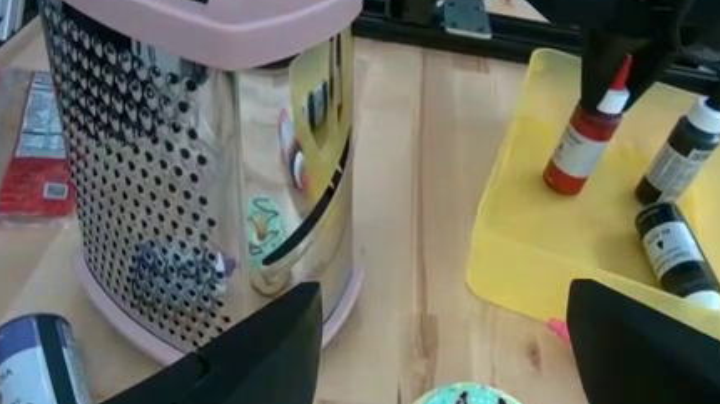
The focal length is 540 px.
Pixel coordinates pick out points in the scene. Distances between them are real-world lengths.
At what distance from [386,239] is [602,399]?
29.7cm

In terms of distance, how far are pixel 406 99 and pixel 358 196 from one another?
0.146 metres

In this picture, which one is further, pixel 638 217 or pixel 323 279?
pixel 638 217

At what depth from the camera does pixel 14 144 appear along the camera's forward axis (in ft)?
1.290

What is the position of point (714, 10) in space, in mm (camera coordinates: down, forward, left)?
(-105, 283, -194)

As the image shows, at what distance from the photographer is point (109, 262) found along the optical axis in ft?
0.881

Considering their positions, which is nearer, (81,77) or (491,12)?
(81,77)

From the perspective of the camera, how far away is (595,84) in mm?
365

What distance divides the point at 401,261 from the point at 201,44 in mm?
236

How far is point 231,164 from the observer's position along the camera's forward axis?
0.199m

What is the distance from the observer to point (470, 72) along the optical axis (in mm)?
568

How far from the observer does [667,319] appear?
8.1 centimetres

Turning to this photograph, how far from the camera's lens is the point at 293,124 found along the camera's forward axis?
204 millimetres

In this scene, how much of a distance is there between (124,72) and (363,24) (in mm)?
433

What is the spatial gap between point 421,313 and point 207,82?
0.705 feet

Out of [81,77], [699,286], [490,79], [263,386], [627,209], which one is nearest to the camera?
[263,386]

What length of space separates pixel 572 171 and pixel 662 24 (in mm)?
135

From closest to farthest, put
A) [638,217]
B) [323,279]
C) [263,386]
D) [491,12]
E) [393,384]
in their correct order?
[263,386] → [323,279] → [393,384] → [638,217] → [491,12]

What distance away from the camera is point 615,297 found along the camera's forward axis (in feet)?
0.302

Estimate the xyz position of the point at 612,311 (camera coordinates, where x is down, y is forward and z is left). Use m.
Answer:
(0.018, 0.086, -0.042)

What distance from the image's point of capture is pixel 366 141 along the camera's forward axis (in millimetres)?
465

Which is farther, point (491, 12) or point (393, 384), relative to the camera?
point (491, 12)

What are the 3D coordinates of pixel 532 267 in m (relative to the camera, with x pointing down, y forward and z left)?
(0.039, 0.315, -0.102)
